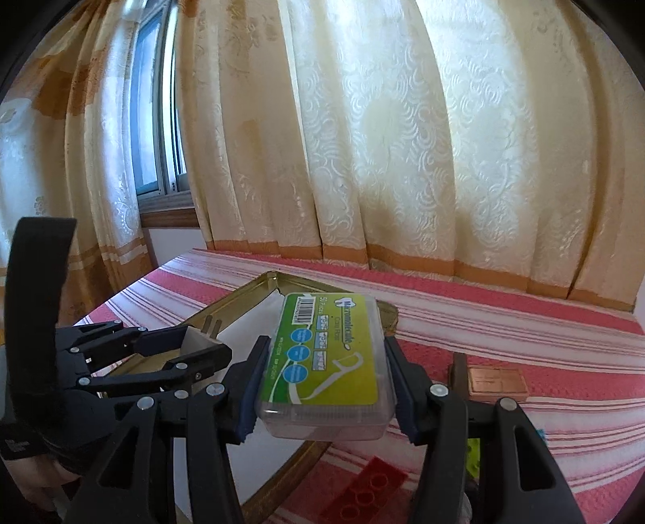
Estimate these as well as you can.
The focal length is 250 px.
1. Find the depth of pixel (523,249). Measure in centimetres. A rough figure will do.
Around 31 cm.
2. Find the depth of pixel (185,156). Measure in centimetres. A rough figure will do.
Around 47 cm.
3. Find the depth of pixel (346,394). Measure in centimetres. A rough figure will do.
Around 8 cm.
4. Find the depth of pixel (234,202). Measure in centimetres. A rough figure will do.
Around 49 cm.
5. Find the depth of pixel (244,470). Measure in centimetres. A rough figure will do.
Around 15 cm.
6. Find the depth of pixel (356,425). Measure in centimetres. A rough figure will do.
Around 8 cm.
